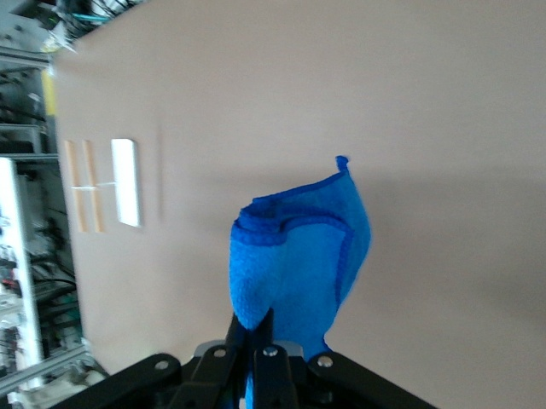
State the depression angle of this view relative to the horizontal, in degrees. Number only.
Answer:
48
